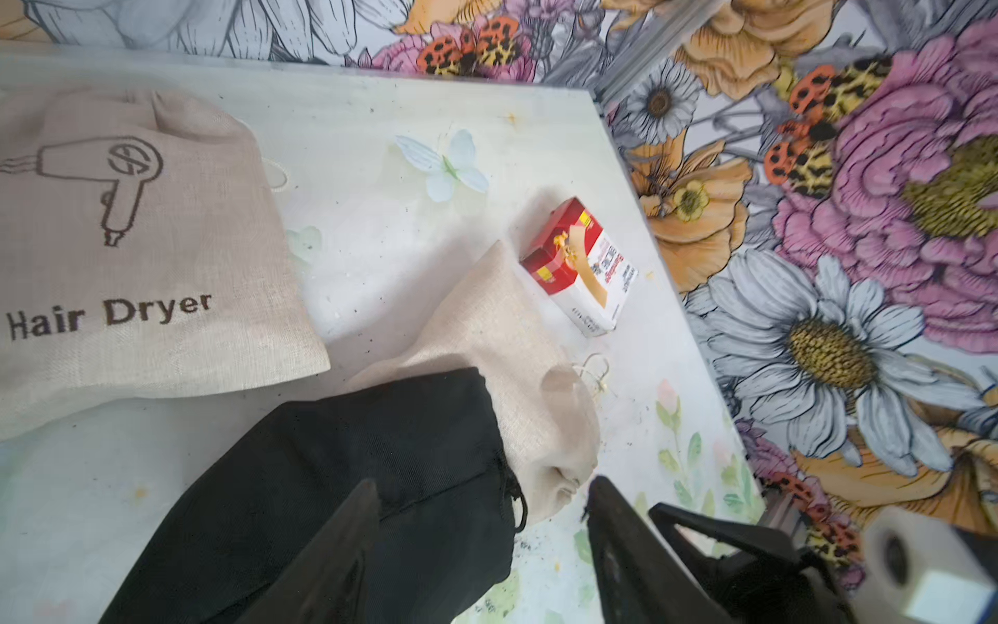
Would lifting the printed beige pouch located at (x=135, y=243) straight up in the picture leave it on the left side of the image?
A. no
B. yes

B.

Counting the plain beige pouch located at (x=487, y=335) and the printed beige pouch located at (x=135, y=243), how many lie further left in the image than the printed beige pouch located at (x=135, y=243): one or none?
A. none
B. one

A.

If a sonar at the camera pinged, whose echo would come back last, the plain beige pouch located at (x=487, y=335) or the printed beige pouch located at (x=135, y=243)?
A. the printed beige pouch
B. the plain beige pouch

B.

